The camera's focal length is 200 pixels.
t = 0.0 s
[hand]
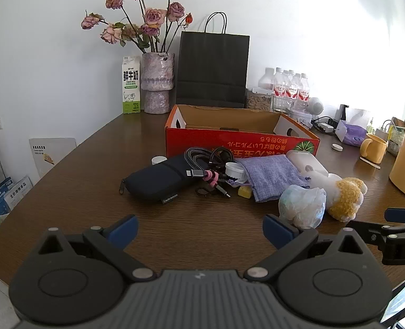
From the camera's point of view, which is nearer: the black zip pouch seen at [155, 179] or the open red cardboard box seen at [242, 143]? The black zip pouch.
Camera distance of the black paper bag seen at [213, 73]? 66.0 cm.
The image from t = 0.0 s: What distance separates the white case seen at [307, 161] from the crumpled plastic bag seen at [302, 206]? 16.1 cm.
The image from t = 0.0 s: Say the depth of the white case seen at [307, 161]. 34.2 cm.
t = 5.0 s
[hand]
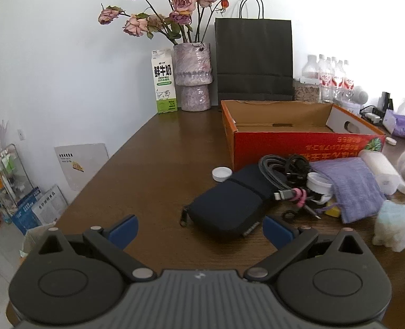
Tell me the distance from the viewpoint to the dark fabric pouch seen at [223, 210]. 20.9 cm.
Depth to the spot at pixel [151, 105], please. 78.4 cm.
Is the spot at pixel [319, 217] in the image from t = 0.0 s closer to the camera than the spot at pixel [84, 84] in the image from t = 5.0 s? Yep.
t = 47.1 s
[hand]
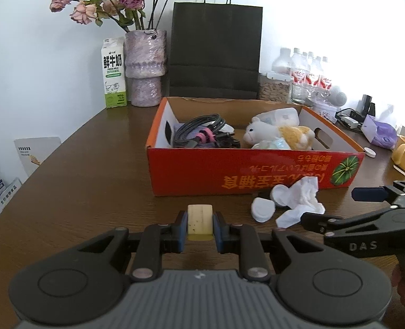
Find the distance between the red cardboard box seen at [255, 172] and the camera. 23.3 cm.
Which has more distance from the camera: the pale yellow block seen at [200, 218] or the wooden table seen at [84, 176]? The wooden table.
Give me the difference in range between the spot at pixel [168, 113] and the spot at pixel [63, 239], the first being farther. 18.4 cm.
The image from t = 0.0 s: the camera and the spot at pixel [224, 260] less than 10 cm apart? Nope.
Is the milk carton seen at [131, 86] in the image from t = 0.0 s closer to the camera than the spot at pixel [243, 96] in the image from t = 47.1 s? Nope.
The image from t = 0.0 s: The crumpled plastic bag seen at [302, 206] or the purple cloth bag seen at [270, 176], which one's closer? The crumpled plastic bag.
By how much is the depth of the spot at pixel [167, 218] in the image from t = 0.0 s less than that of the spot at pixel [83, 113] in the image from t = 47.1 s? 43.7 cm.
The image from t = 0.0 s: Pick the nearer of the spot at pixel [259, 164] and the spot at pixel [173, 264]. The spot at pixel [173, 264].
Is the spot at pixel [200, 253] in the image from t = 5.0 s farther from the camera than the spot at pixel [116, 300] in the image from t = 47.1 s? Yep.
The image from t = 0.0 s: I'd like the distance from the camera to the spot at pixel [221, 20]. 64.3 cm.
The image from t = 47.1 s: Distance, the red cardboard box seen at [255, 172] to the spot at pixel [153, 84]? 45.4 cm.
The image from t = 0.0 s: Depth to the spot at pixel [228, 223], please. 25.1 cm.
